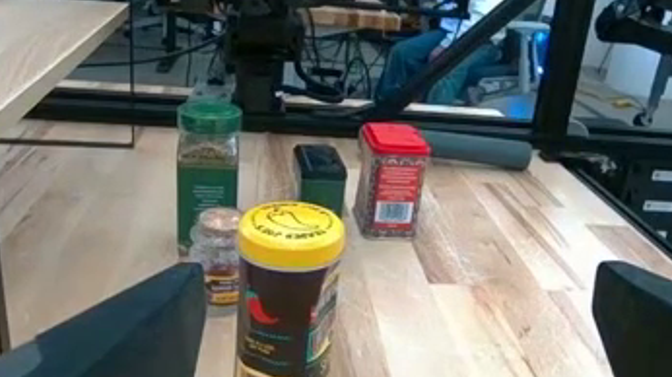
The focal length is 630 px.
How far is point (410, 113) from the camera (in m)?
0.808
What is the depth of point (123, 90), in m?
0.808
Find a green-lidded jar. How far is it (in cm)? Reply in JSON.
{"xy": [206, 158], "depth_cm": 44.0}
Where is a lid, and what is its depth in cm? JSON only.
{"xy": [290, 230], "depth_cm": 28.2}
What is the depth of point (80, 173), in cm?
59.3
